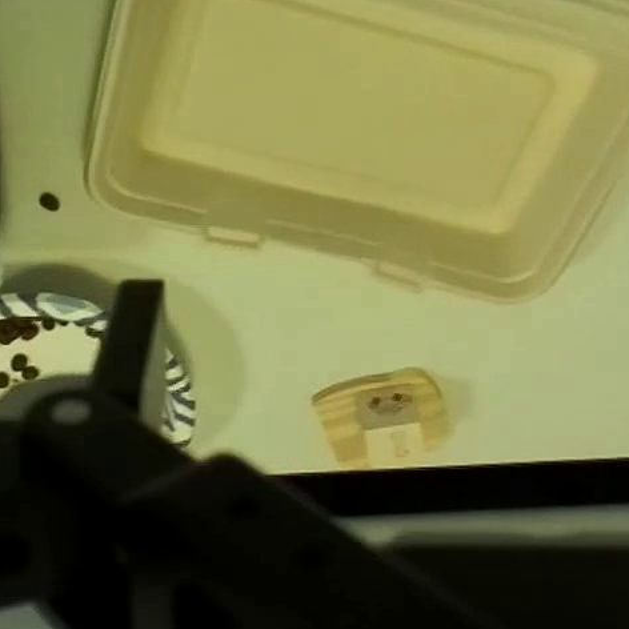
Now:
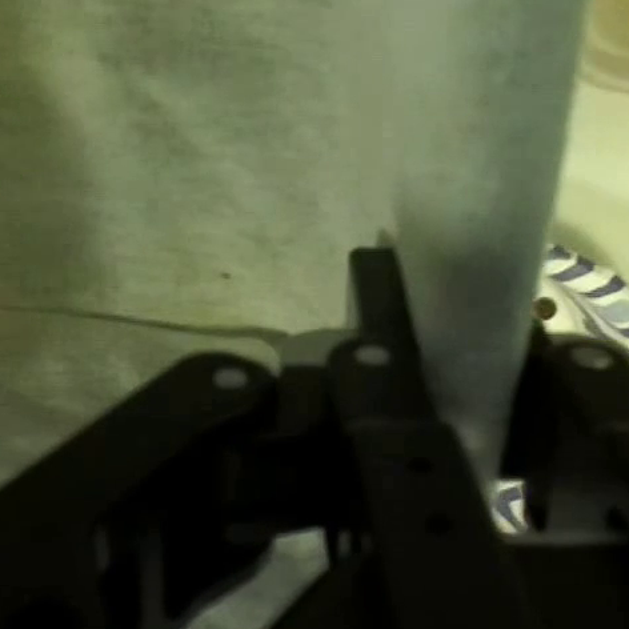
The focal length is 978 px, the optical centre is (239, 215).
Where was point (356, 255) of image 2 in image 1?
moved
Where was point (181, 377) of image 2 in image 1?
on the gripper
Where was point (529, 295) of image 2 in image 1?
moved
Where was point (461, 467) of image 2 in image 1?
on the gripper
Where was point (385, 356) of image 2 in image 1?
on the gripper
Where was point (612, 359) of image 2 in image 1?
on the gripper
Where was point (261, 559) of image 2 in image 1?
on the gripper
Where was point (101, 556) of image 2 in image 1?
on the gripper
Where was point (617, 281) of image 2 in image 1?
hidden
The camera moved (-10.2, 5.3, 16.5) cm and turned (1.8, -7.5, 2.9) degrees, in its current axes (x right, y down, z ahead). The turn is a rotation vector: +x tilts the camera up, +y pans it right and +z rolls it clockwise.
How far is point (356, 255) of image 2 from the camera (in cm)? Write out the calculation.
Match in image 1: it moved, so can't triangulate
Depth ≈ 16.3 cm
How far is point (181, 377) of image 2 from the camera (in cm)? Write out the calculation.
Match in image 1: it moves with the camera, so can't triangulate
Depth ≈ 12.1 cm
